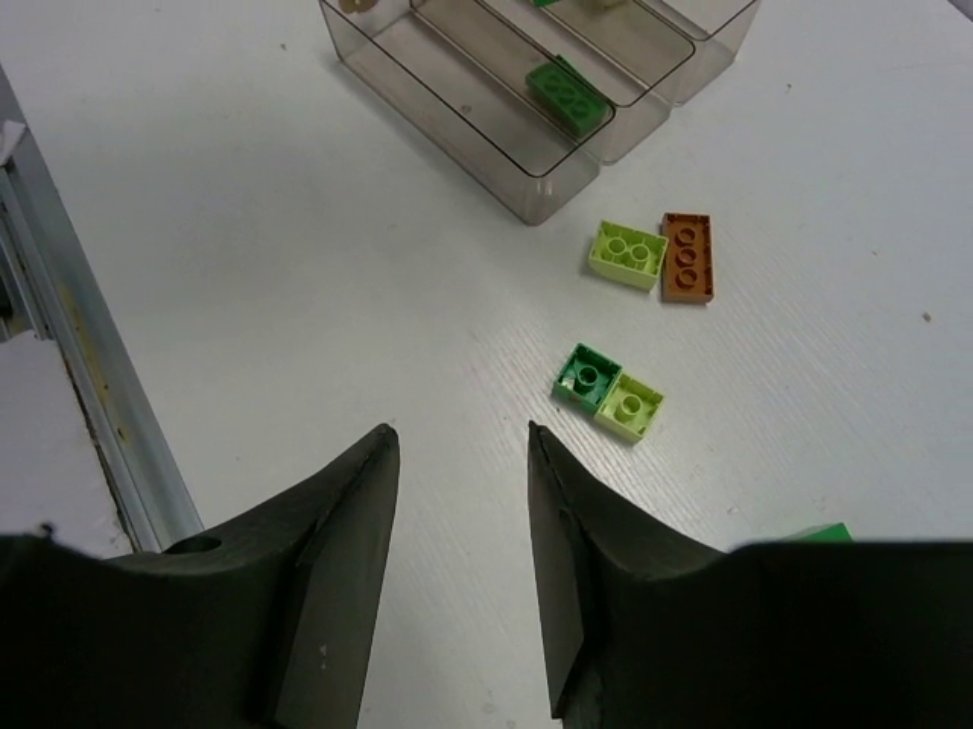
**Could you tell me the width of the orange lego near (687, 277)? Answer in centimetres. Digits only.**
3.2

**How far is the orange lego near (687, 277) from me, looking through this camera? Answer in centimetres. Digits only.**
40.9

